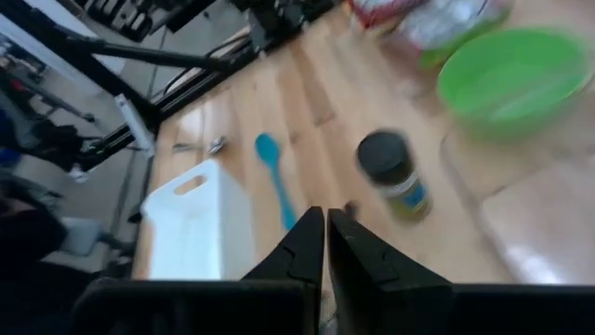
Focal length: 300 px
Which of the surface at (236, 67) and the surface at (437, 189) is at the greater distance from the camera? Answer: the surface at (236, 67)
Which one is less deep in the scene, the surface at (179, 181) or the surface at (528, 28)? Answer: the surface at (528, 28)
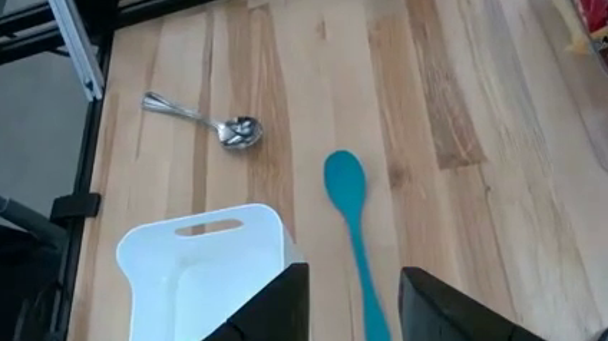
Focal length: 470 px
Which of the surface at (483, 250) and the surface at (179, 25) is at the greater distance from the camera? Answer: the surface at (179, 25)
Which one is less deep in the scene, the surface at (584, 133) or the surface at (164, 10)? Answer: the surface at (584, 133)
